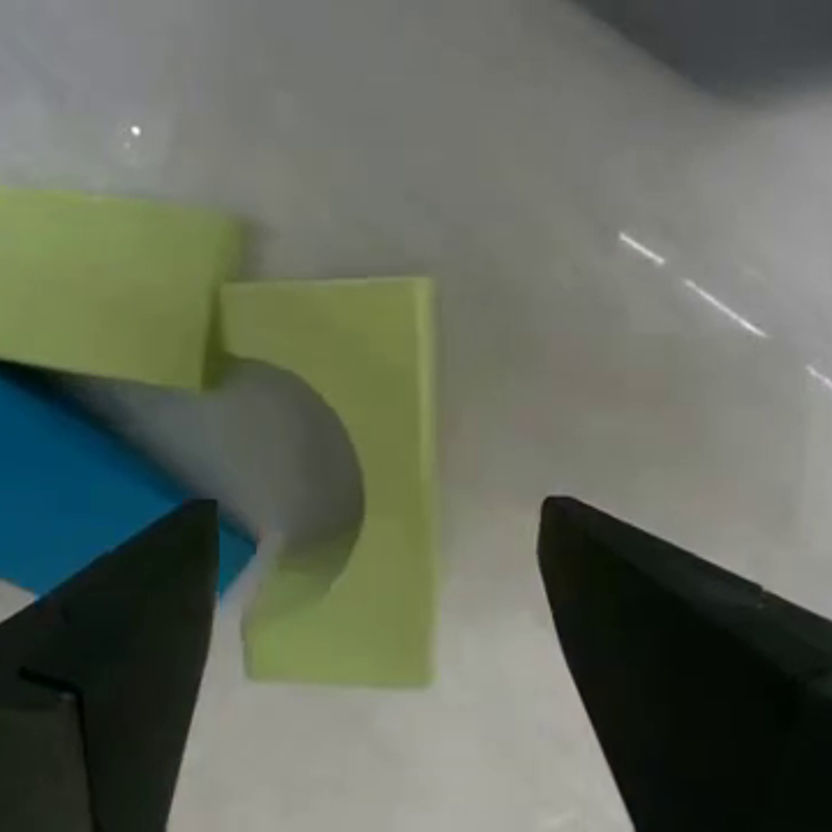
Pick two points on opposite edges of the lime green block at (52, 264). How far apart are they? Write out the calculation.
Actual size ≈ 2.8 cm
Edge pixels: (38, 364), (63, 192)
Apparent size = sqrt((63 - 38)^2 + (364 - 192)^2) = 174 px
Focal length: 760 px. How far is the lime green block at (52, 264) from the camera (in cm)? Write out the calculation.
Depth = focal length * actual size / apparent size = 760 * 2.8 / 174 = 12.2 cm
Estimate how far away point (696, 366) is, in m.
0.12
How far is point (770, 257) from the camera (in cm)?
11.8
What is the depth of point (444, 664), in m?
0.14
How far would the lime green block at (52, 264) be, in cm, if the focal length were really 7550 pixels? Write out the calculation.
Depth = focal length * actual size / apparent size = 7550 * 2.8 / 174 = 121.5 cm
